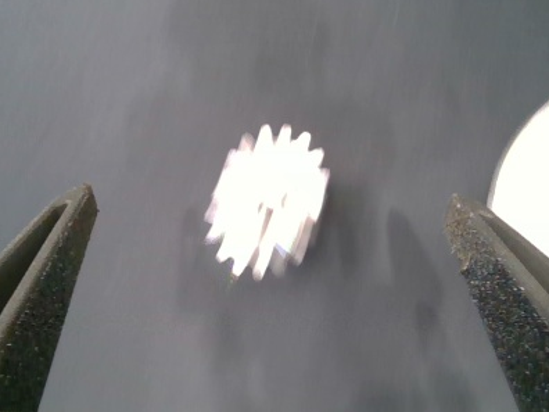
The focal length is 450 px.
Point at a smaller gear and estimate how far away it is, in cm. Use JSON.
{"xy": [262, 214], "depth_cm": 21.6}
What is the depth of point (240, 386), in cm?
24.3
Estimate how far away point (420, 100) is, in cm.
22.2
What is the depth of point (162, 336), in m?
0.247
